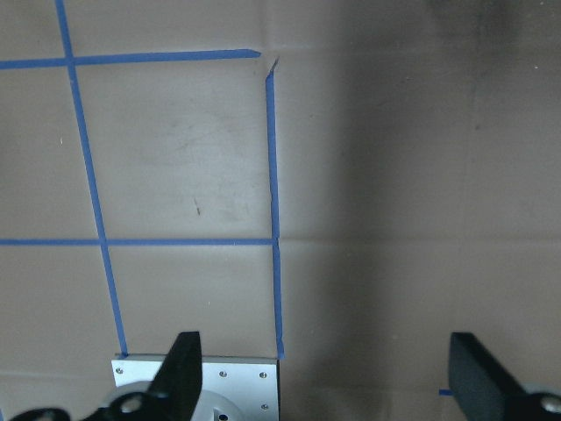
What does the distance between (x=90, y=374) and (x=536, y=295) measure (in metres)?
0.664

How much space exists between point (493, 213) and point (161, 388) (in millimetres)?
502

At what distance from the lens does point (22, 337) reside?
0.626 meters

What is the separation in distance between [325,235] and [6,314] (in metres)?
0.498

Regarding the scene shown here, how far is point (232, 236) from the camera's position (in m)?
0.550

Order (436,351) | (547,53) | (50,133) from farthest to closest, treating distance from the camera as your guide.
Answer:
(436,351)
(50,133)
(547,53)

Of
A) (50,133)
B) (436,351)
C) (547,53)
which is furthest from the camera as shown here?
(436,351)

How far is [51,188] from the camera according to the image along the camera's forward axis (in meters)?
0.546

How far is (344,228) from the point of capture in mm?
535

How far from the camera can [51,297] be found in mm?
600

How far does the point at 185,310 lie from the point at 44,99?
336 millimetres

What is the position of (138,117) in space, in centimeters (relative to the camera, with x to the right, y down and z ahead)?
(-18.0, -11.9, 50.8)

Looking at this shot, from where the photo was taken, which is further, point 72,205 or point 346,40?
point 72,205

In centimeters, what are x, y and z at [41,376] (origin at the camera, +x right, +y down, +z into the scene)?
(-38.5, 26.3, 64.7)

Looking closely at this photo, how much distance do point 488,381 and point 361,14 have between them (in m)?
0.433

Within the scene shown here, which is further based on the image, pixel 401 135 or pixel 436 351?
pixel 436 351

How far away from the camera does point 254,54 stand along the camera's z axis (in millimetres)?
475

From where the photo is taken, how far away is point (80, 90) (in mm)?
503

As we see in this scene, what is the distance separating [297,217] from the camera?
21.04 inches

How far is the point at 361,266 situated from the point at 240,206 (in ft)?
0.595

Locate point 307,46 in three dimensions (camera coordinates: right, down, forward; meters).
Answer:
(0.028, -0.190, 0.468)

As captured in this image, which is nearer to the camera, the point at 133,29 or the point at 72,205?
the point at 133,29

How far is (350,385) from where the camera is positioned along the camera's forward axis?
0.612 m
